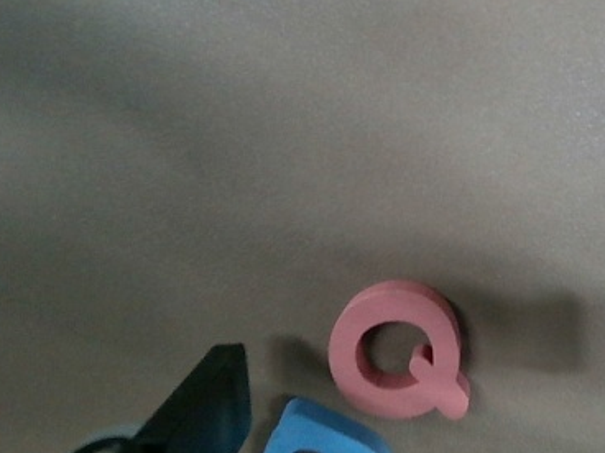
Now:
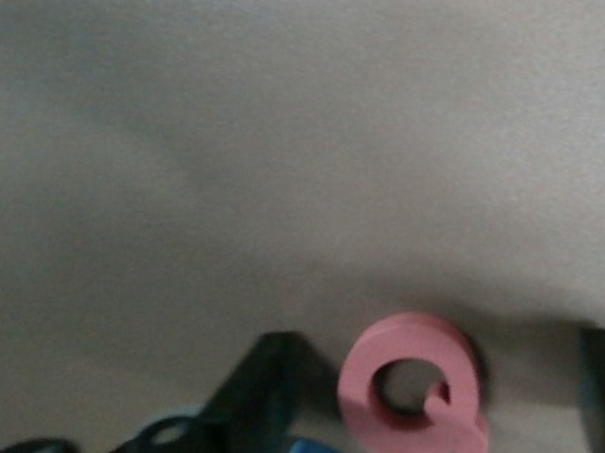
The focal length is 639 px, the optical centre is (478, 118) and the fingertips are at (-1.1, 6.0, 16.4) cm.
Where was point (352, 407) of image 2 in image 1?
[341, 366]
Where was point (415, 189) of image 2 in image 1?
[400, 164]
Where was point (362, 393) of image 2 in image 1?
[351, 353]
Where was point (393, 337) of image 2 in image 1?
[380, 302]
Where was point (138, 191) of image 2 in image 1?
[139, 167]
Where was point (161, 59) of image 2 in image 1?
[161, 43]
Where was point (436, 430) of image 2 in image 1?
[420, 388]
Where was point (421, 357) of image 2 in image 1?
[407, 320]
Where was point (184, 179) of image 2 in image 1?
[183, 155]
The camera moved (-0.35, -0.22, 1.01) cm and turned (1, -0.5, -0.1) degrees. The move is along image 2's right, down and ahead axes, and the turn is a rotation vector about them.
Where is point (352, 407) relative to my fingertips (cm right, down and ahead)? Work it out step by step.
Same point in image 1: (341, 366)
Lens distortion: small
Without the rotation = (341, 366) rotated by (-1, 0.5, 0.1) degrees = (345, 378)
Shift in y = 378 - 407 = -29 px
Pixels from centre = 378 - 118 = 260 px
Depth = (focal length * move down - pixels from centre * move ahead) / shift = (639 * (-0.22) - 260 * 1.01) / (-29) = (-140.58 - 262.6) / (-29) = -403.18 / (-29) = 13.9 cm
Right of the camera = (x - centre x) * depth / focal length = (352 - 478) * 13.9 / 639 = -2.7 cm
Down from the camera = (y - centre y) * depth / focal length = (407 - 118) * 13.9 / 639 = 6.3 cm
From the fingertips = (right, down, depth) - fingertips = (-2.7, 6.3, 13.9) - (-1.1, 6.0, 16.4) = (-1.6, 0.3, -2.5) cm
Between the fingers? yes
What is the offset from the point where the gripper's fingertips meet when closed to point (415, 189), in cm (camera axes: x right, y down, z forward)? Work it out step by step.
Same point in image 1: (400, 164)
Lens distortion: small
Without the rotation = (400, 164) rotated by (-1, 0.5, 0.1) degrees = (405, 175)
Shift in y = 175 - 189 = -14 px
Pixels from centre = 175 - 118 = 57 px
Depth = (focal length * move down - pixels from centre * move ahead) / shift = (639 * (-0.22) - 57 * 1.01) / (-14) = (-140.58 - 57.57) / (-14) = -198.15 / (-14) = 14.2 cm
Right of the camera = (x - centre x) * depth / focal length = (415 - 478) * 14.2 / 639 = -1.4 cm
Down from the camera = (y - centre y) * depth / focal length = (189 - 118) * 14.2 / 639 = 1.6 cm
From the fingertips = (right, down, depth) - fingertips = (-1.4, 1.6, 14.2) - (-1.1, 6.0, 16.4) = (-0.3, -4.4, -2.2) cm
Between the fingers? no
